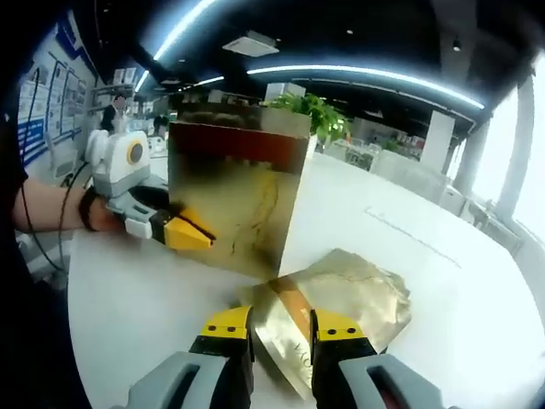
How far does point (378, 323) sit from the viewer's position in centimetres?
13.8

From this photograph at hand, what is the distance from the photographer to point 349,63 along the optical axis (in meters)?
3.08

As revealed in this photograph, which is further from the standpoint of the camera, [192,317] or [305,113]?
[305,113]

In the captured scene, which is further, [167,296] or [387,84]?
[387,84]

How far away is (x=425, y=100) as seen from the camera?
10.382 ft

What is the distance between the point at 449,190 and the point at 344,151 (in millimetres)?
2080

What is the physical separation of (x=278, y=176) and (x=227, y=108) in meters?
0.07

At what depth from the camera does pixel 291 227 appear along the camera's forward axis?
31.2cm

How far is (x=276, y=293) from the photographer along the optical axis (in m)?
0.16

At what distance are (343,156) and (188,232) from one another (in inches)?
147.66

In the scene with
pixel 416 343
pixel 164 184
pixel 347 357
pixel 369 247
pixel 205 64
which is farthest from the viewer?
pixel 205 64

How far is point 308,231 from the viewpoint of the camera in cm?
31.0

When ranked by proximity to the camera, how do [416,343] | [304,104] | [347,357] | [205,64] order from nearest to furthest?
[347,357] → [416,343] → [304,104] → [205,64]

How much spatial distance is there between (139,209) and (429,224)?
67.0 cm

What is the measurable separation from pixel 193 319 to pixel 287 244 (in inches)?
6.48

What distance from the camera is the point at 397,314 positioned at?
0.15m

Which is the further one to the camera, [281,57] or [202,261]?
[281,57]

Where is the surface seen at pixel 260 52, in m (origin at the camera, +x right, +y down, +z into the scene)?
(-0.337, -3.281, 3.272)

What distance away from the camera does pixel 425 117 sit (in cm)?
378.3

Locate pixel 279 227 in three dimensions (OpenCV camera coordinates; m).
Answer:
(0.007, 0.020, 0.172)

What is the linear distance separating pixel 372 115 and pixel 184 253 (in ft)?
19.71

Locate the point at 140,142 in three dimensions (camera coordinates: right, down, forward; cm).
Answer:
(-15.8, -7.5, 18.4)

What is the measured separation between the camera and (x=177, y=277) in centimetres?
17.9
